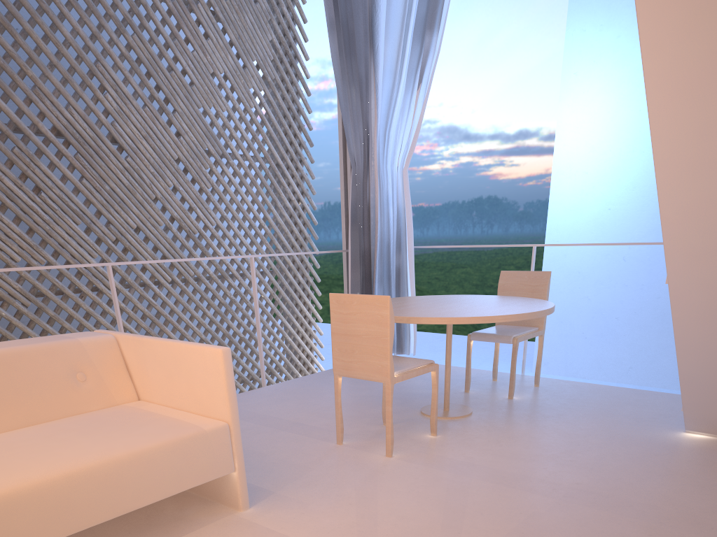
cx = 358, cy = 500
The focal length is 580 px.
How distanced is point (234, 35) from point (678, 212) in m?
4.03

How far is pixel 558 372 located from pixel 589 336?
65 cm

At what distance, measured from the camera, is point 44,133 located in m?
2.93

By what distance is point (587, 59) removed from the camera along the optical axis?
6921 mm

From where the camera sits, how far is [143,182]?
345cm

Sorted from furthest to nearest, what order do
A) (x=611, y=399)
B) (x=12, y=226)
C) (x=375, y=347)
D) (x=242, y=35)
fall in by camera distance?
(x=242, y=35)
(x=12, y=226)
(x=611, y=399)
(x=375, y=347)

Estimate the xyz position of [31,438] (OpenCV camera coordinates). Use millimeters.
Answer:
(-603, -113, 1061)

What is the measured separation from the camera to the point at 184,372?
3.96ft

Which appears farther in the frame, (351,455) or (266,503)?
(351,455)

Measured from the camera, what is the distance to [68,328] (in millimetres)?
3236

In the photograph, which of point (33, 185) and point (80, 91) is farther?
point (33, 185)

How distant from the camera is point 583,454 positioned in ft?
4.98

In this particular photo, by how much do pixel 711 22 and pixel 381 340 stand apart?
0.84m

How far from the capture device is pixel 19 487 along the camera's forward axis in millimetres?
888

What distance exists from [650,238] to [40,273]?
275 inches

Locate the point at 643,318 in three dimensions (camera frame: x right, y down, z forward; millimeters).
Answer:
(3704, -2357, 7479)

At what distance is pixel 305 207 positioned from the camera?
466 cm

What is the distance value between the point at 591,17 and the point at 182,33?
16.6ft

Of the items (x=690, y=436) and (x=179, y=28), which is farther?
(x=179, y=28)

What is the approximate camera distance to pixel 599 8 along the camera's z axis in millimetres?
6681

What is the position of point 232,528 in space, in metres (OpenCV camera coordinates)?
(-0.26, 0.06, 1.18)

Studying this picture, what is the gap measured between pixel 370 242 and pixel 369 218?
9cm

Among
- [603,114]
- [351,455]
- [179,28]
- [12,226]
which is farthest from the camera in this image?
[603,114]
